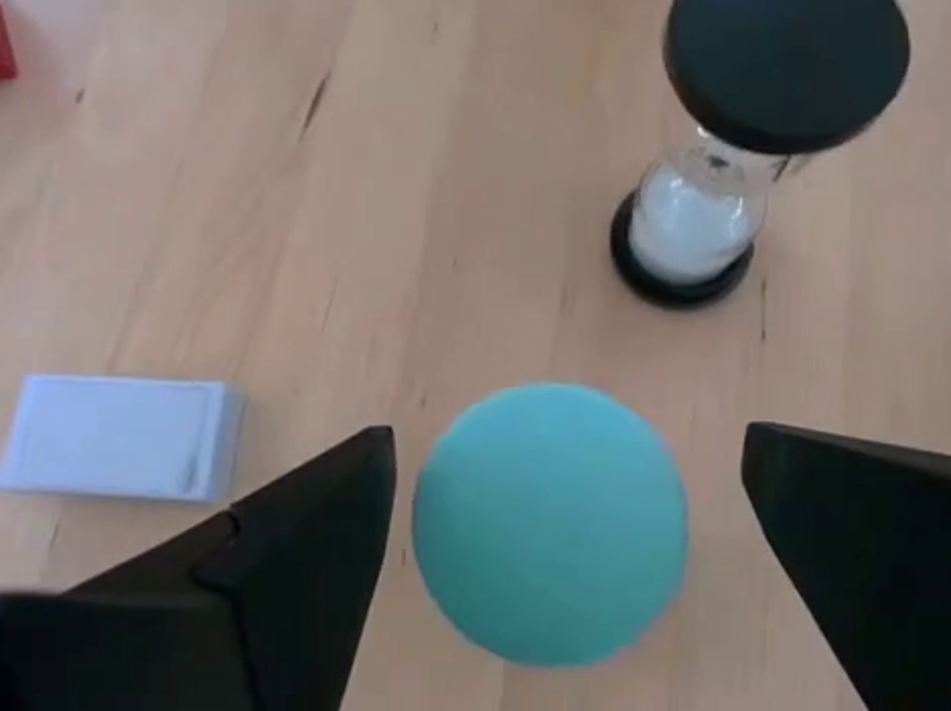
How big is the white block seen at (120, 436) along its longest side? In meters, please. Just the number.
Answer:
0.064
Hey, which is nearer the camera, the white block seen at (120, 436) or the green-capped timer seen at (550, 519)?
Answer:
green-capped timer
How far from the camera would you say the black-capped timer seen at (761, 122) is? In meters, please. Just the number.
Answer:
0.122
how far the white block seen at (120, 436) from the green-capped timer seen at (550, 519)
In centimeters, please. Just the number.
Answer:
14.9
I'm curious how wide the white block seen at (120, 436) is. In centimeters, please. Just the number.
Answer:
3.5
